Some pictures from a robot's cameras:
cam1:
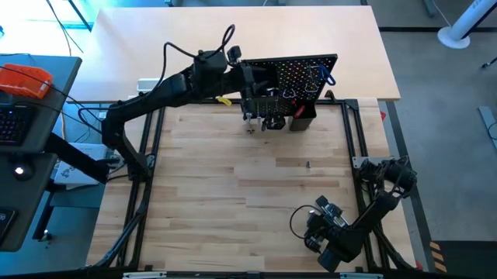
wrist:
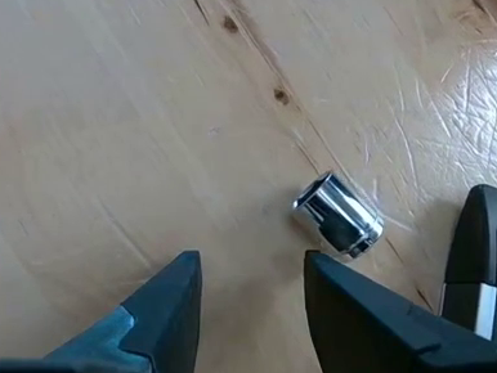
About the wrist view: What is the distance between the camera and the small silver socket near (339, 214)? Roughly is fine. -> 11cm
